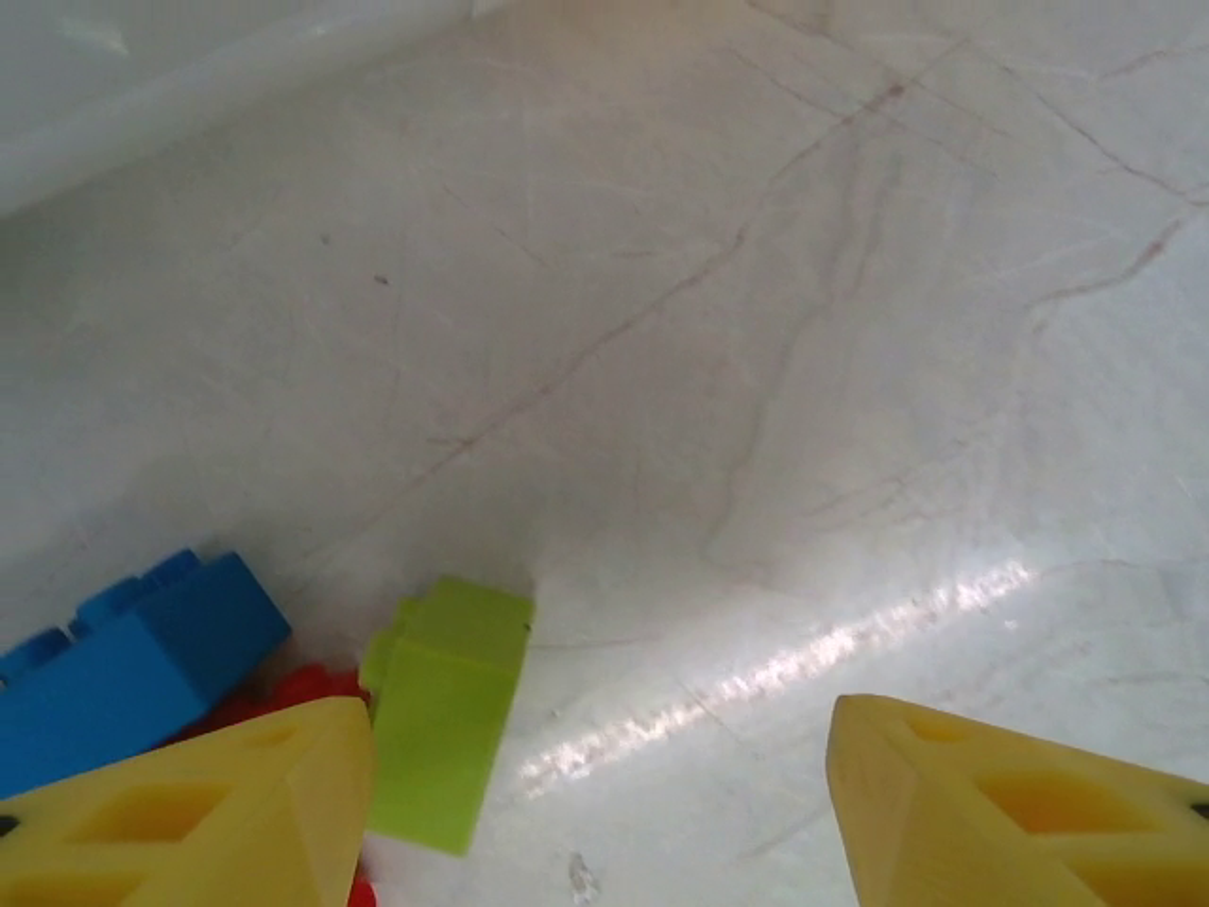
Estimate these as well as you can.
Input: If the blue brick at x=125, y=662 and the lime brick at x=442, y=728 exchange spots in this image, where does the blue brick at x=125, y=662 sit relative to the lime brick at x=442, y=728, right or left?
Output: right
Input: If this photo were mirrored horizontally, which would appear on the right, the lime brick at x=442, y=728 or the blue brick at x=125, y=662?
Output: the blue brick
